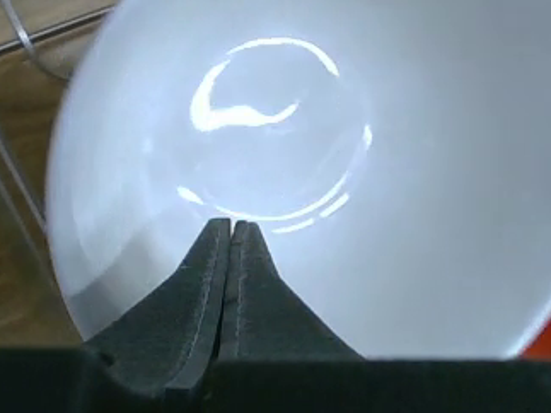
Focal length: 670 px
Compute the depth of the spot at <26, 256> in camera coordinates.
~206 mm
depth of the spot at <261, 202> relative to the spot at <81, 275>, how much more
~41 mm
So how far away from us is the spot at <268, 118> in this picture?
~166 mm
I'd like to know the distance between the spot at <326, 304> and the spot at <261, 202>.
~30 mm
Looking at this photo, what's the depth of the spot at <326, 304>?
~166 mm
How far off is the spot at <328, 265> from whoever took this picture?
~170 mm
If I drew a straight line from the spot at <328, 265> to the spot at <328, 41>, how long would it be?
~56 mm
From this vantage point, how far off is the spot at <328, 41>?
~162 mm
